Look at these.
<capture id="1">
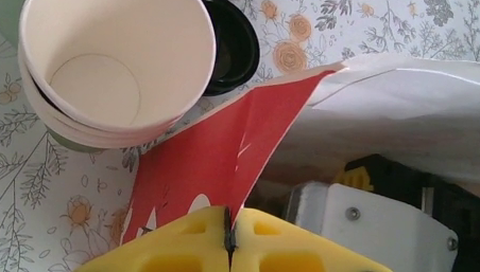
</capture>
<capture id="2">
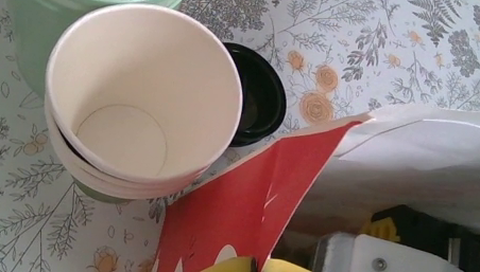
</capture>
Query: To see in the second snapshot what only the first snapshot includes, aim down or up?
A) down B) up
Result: A
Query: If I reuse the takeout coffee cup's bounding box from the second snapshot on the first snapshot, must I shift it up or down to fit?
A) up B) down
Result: A
